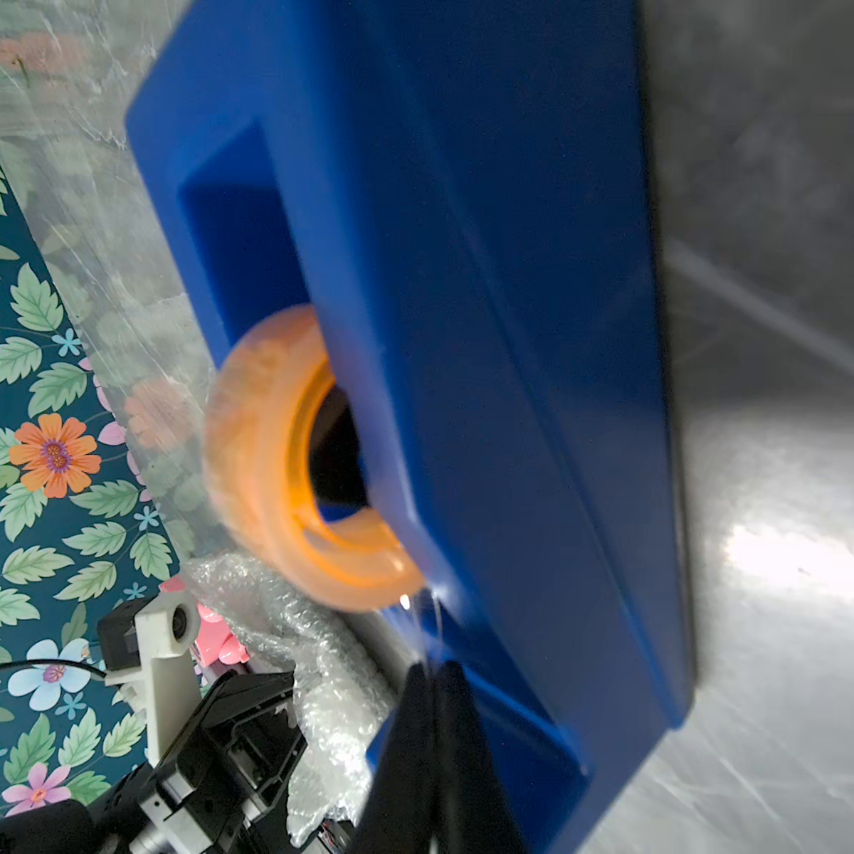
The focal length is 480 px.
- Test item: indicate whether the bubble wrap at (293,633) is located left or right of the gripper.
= left
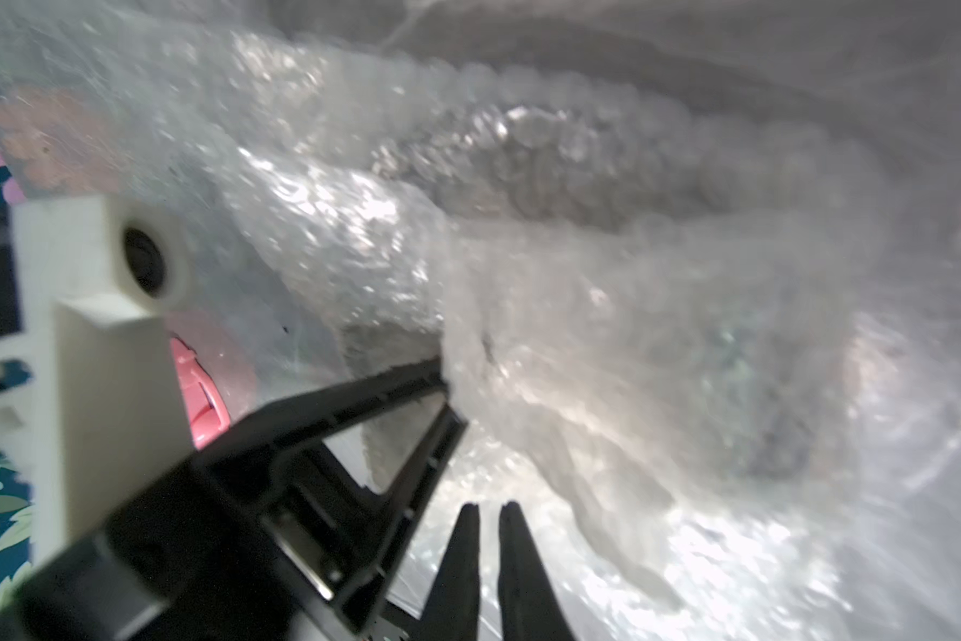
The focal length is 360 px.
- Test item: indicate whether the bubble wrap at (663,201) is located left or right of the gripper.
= right
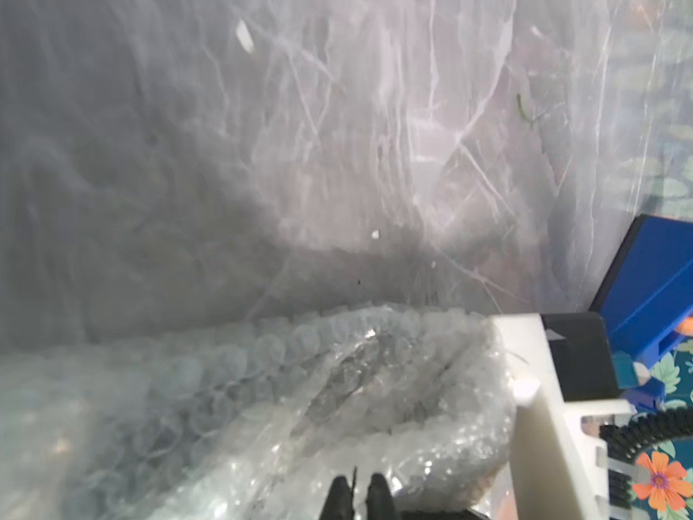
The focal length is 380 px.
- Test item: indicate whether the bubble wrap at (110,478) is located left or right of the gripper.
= left
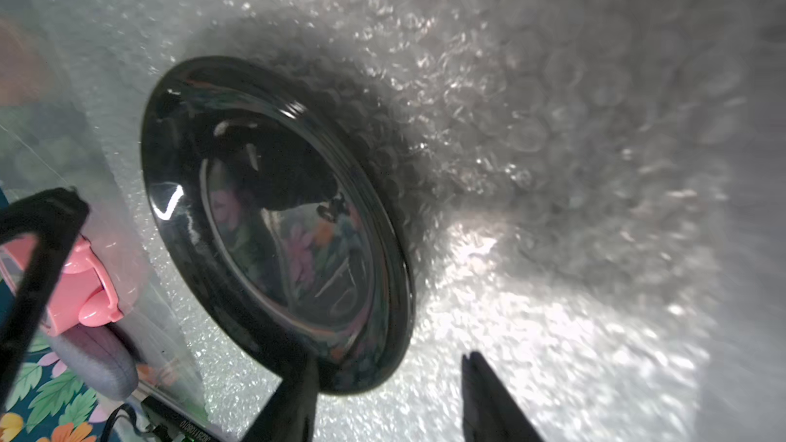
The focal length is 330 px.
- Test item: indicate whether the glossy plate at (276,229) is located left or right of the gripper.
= left
